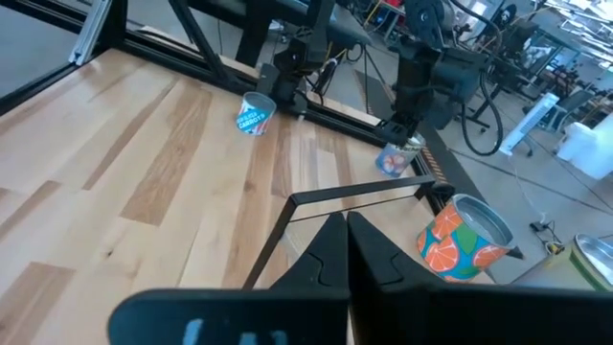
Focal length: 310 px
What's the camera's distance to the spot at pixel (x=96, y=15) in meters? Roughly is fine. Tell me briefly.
Depth: 0.57 metres.
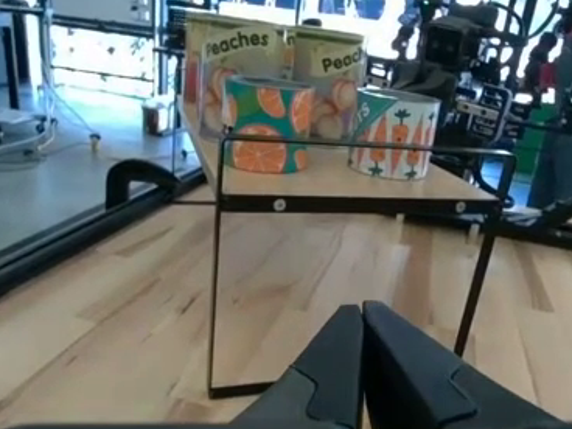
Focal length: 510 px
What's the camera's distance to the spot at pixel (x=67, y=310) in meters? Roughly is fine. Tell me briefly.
Depth: 0.43 metres.
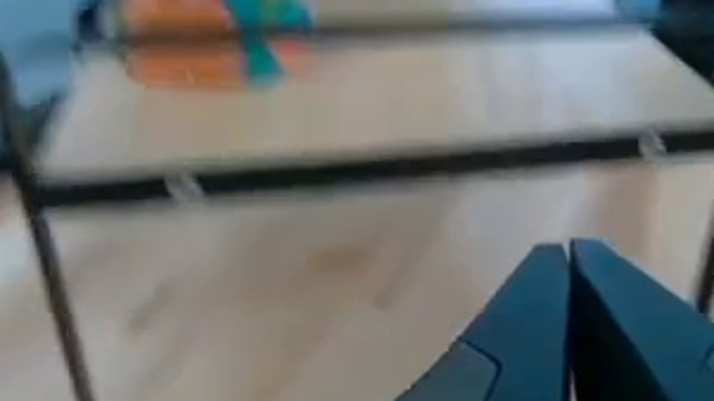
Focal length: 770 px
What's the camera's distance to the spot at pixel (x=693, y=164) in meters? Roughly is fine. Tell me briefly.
Depth: 0.48 metres.
